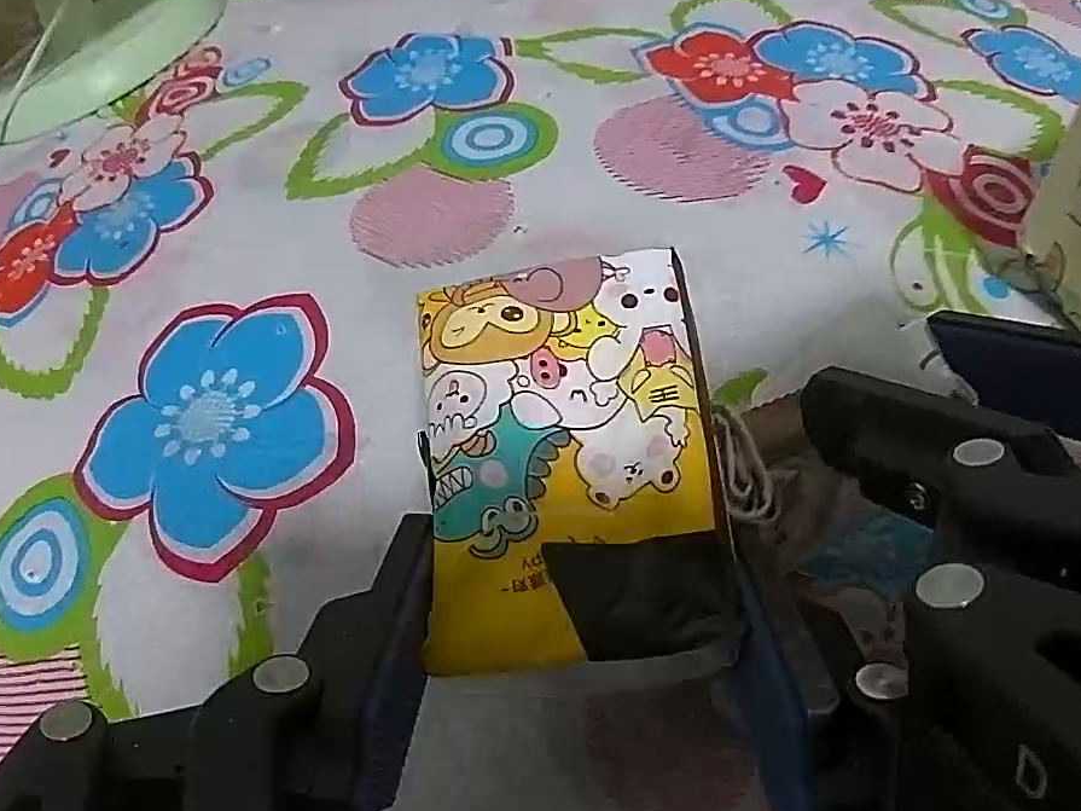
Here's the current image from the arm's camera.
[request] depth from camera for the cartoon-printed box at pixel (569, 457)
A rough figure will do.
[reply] Looks like 0.11 m.
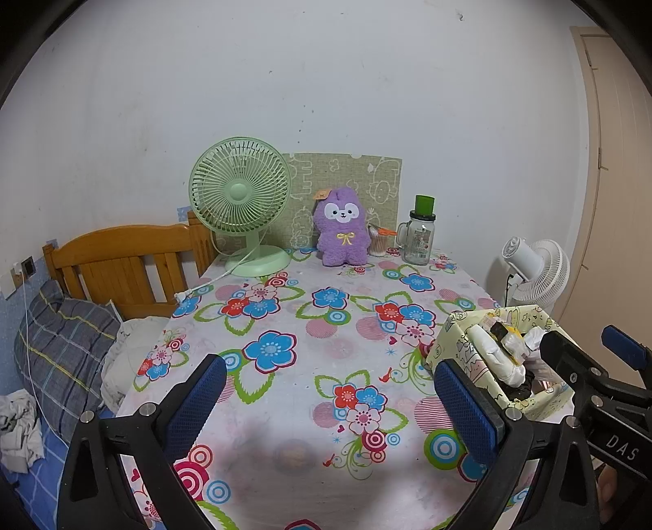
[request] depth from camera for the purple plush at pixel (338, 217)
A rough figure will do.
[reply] Looks like 0.63 m.
